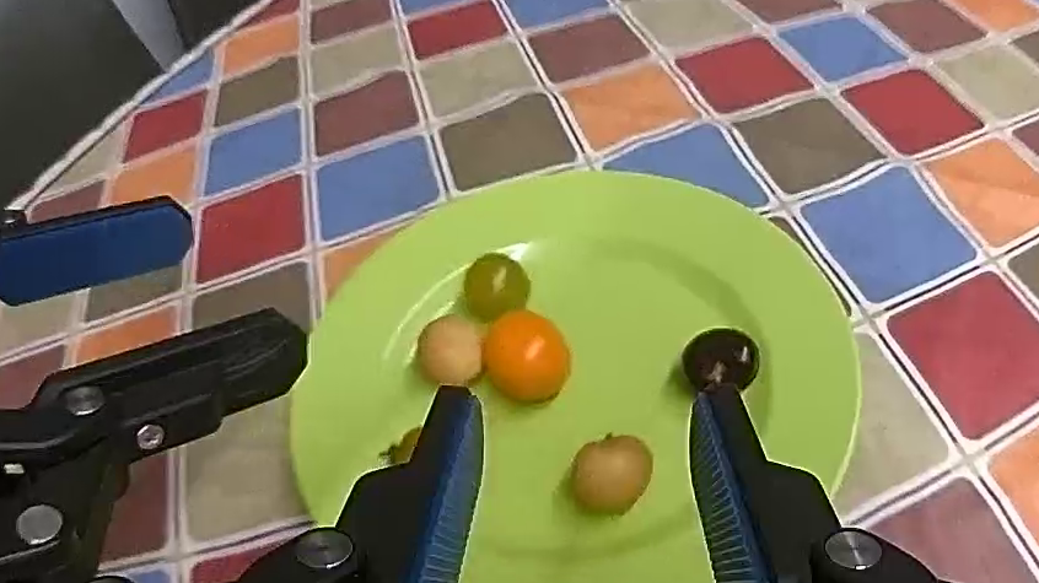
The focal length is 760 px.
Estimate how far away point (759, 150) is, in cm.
39.7
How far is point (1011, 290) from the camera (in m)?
0.307
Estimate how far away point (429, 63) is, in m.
0.503
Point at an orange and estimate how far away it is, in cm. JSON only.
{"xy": [523, 351], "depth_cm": 28.0}
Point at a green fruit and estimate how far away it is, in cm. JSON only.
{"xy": [496, 285], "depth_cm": 31.1}
